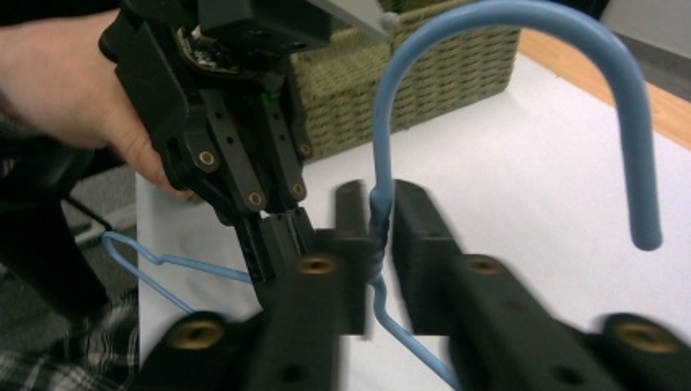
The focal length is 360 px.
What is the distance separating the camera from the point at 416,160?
357mm

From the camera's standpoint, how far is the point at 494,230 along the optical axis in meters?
0.295

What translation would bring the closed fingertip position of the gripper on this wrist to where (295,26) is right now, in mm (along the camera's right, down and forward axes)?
(-27, -70, 21)

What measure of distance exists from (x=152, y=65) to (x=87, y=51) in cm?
5.2

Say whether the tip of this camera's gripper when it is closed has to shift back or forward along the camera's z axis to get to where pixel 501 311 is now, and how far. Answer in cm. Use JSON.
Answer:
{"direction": "back", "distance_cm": 5.6}

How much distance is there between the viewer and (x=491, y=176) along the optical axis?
0.333 m

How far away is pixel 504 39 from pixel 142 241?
1.334ft

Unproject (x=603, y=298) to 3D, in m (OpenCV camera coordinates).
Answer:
(0.184, 0.074, 0.249)

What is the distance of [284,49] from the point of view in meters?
0.154

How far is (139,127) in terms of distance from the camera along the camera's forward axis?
0.519 ft

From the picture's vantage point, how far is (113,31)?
144mm

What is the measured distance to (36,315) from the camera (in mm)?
1048

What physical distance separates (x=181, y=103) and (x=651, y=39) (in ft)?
6.680

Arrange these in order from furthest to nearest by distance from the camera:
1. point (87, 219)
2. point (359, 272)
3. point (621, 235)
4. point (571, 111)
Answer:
point (87, 219), point (571, 111), point (621, 235), point (359, 272)

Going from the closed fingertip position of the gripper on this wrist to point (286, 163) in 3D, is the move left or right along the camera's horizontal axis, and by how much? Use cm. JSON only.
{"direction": "left", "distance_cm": 3.6}

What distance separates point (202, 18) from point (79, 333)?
38.3cm

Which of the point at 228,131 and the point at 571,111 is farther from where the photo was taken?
the point at 571,111

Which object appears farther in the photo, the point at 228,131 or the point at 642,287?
the point at 642,287

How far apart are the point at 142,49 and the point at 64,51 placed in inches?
2.27

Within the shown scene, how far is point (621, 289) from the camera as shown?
252 mm

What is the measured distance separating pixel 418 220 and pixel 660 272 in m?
0.280

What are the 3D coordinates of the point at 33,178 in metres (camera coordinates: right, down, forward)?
(-0.268, -0.014, 0.303)

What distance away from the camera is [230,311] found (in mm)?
274

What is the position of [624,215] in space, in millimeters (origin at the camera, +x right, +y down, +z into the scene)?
(231, 17, 290)

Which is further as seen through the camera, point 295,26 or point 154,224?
point 154,224

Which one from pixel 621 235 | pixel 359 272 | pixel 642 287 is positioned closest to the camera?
pixel 359 272

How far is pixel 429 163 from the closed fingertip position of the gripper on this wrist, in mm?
254
